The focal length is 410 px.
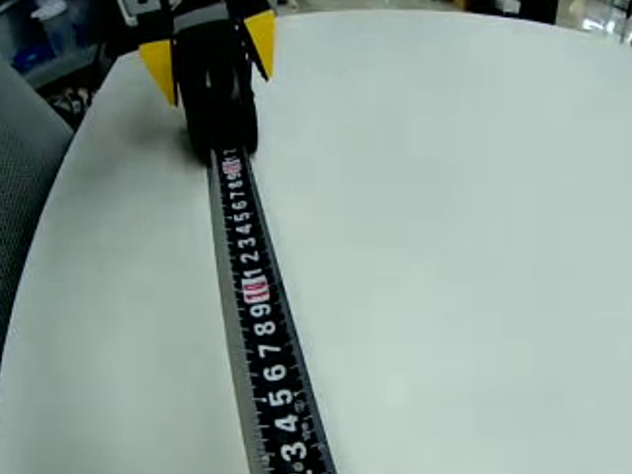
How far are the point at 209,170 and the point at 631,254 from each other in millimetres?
265

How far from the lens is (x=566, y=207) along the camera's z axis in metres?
0.225

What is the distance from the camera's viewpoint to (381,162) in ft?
0.843

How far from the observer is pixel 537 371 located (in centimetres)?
14.7

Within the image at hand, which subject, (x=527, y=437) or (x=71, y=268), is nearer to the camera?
(x=527, y=437)

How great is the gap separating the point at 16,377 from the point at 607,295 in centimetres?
30.3

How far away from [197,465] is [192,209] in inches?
5.77

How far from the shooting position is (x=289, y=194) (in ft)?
0.775

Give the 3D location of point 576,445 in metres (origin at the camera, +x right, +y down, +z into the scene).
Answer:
(0.103, 0.075, 0.121)

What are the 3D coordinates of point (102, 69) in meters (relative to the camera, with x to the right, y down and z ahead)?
(-0.579, -0.497, 0.974)

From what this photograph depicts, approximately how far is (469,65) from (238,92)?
28.7 centimetres

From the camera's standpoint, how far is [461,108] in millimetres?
320

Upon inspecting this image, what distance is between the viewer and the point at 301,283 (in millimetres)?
187

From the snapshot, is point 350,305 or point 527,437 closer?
point 527,437

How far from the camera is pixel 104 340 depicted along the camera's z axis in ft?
0.555

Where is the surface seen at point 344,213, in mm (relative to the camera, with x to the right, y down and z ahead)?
(15, -13, 221)

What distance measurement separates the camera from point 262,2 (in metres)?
0.245

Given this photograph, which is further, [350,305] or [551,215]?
[551,215]

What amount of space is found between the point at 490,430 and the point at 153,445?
0.129m

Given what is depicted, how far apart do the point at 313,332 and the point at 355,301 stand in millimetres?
25

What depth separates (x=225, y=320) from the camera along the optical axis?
0.171 meters

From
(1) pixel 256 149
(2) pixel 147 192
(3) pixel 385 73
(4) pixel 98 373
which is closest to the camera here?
(4) pixel 98 373

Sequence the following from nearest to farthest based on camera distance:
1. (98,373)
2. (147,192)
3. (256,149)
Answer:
1. (98,373)
2. (147,192)
3. (256,149)
